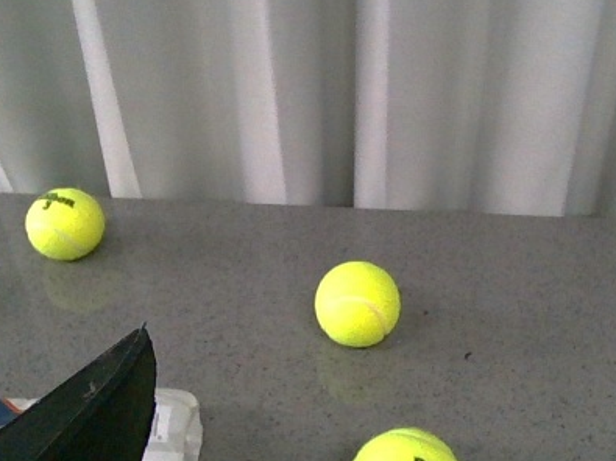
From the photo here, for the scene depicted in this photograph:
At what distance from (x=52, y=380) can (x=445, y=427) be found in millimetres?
296

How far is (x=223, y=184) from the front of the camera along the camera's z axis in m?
0.738

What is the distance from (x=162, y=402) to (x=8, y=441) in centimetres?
33.5

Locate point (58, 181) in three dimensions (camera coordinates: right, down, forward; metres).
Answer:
(-0.299, -0.060, 0.767)

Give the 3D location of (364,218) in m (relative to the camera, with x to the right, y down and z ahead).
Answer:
(0.062, -0.013, 0.678)

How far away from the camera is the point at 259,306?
55.3cm

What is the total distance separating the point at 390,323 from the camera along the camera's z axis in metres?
0.488

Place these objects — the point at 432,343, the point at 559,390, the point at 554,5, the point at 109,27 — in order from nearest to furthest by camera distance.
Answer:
1. the point at 559,390
2. the point at 432,343
3. the point at 554,5
4. the point at 109,27

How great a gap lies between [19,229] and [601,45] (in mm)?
626

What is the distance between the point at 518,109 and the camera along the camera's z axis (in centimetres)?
62.1

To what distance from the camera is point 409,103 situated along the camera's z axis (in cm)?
62.3

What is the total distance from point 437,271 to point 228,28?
31.5cm

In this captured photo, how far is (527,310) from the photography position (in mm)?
532

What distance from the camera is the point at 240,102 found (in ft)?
2.161

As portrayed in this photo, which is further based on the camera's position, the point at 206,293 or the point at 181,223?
the point at 181,223

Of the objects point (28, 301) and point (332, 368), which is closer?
point (332, 368)

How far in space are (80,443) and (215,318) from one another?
467 mm

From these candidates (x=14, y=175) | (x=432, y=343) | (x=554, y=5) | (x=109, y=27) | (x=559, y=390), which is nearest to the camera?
(x=559, y=390)

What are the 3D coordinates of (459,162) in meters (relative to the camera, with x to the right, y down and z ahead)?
(0.170, -0.076, 0.685)

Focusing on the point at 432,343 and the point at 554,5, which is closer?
the point at 432,343

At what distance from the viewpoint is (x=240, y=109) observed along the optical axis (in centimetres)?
66.5

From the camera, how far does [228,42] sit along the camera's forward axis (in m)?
0.625

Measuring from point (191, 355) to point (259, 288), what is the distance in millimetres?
98
